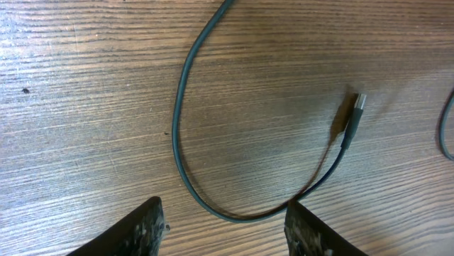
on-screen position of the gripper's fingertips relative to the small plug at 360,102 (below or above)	below
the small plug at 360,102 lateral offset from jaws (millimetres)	116 to the right
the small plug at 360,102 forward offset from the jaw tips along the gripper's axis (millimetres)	119
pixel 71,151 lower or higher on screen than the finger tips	higher
